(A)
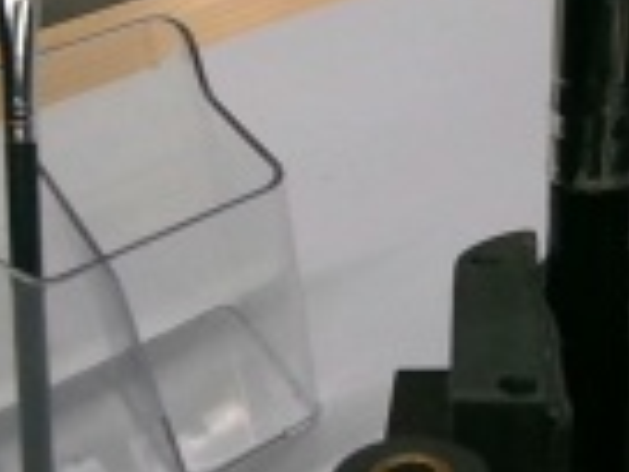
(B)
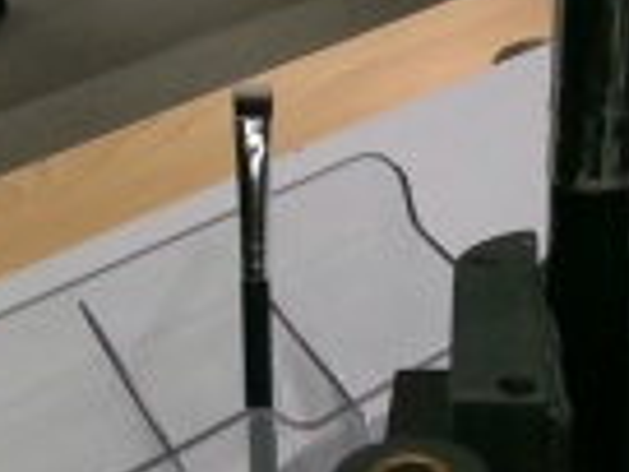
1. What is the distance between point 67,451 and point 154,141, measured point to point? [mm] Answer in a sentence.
The real-world distance between point 67,451 and point 154,141 is approximately 262 mm.
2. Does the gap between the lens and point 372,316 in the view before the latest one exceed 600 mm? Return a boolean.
false
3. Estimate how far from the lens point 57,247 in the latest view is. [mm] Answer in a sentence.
Looking through the camera, point 57,247 in the latest view is about 446 mm away.
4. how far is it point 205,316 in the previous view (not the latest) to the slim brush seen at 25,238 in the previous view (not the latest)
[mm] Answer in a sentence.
The distance of point 205,316 in the previous view (not the latest) from the slim brush seen at 25,238 in the previous view (not the latest) is about 45 mm.
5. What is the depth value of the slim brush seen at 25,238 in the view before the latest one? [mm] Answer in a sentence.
The depth of the slim brush seen at 25,238 in the view before the latest one is 243 mm.
